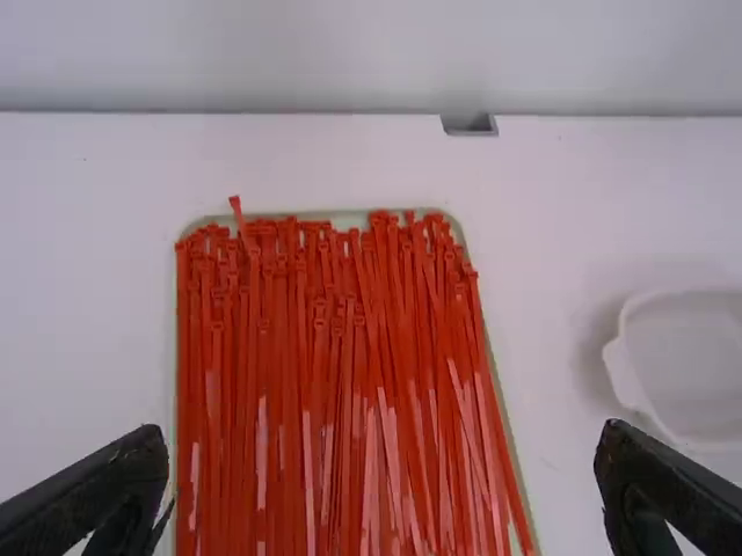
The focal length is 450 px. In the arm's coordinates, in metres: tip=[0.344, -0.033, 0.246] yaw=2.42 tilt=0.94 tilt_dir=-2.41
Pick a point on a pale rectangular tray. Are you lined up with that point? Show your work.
Pale rectangular tray: pixel (501, 394)
Where the gripper would land if lowered straight down: (326, 494)
Gap right in the image ≈ 0.146 m
Gap up in the image ≈ 0.078 m
Image right, in the arm's axes = (cos(yaw), sin(yaw)) = (cos(2.42), sin(2.42)) = (-0.751, 0.661)
Image up, in the arm's axes = (-sin(yaw), cos(yaw)) = (-0.661, -0.751)
Move = gap right · image right + gap up · image up = 0.146 · (-0.751, 0.661) + 0.078 · (-0.661, -0.751) = (-0.161, 0.038) m
New position = tip + move = (0.344, -0.033) + (-0.161, 0.038) = (0.183, 0.005) m
Distance to move = √((-0.161)² + 0.038²) = 0.165 m
Lined up (within 0.02 m)? 0.165 ≥ 0.02, so no
